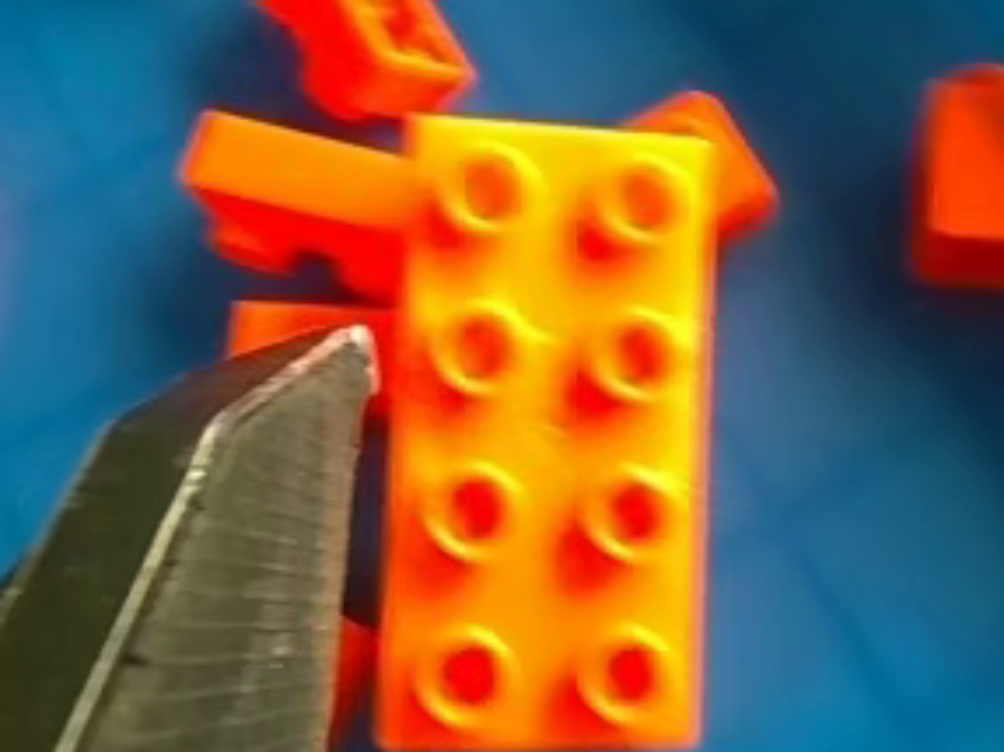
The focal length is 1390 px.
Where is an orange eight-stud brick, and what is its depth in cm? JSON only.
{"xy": [547, 435], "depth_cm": 13.7}
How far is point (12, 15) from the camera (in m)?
0.175
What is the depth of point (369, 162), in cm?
15.0
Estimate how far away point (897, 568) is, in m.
0.145
